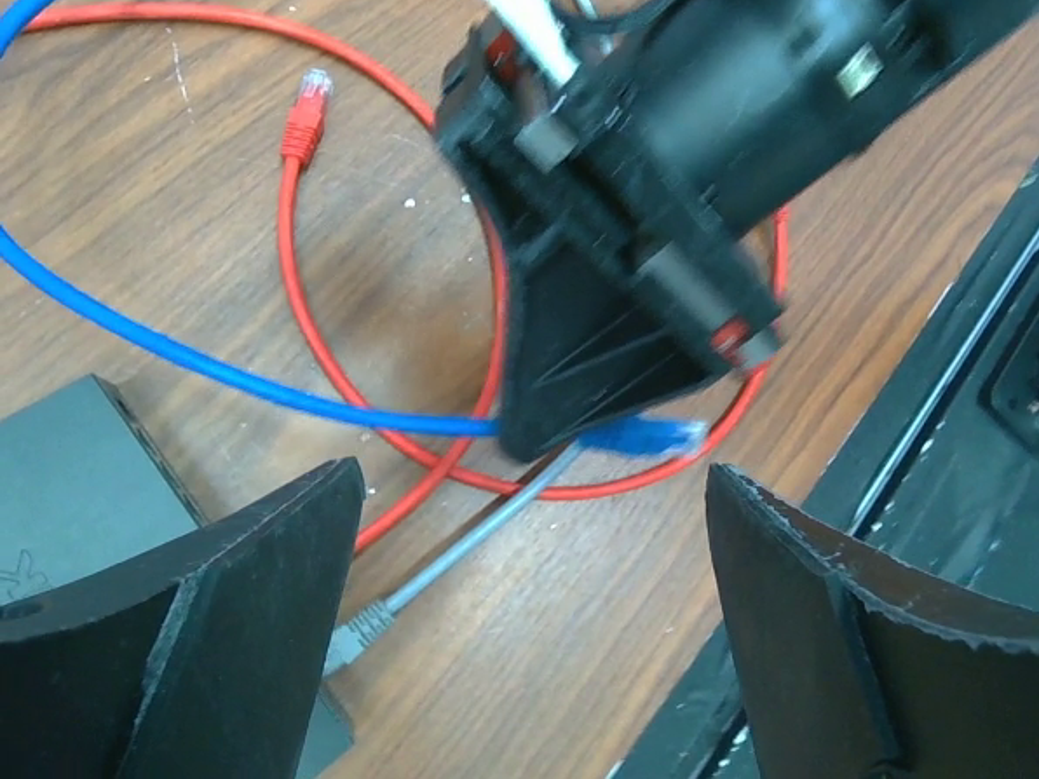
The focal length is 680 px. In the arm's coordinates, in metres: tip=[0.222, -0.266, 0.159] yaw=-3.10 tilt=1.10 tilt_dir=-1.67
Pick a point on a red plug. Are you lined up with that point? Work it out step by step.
Red plug: pixel (304, 129)
Spot straight below the gripper: (450, 503)
Offset right in the image ≈ -0.070 m
Offset up in the image ≈ 0.154 m
Image right, in the arm's axes = (cos(yaw), sin(yaw)) = (cos(-3.10), sin(-3.10)) = (-0.999, -0.042)
Image up, in the arm's axes = (-sin(yaw), cos(yaw)) = (0.042, -0.999)
Move = offset right × image right + offset up × image up = -0.070 × (-0.999, -0.042) + 0.154 × (0.042, -0.999) = (0.076, -0.151) m
Target = tip + move = (0.222, -0.266) + (0.076, -0.151) = (0.298, -0.417) m
Length of the move = √(0.076² + (-0.151)²) = 0.169 m
Lined up (within 0.02 m)? 0.169 ≥ 0.02, so no
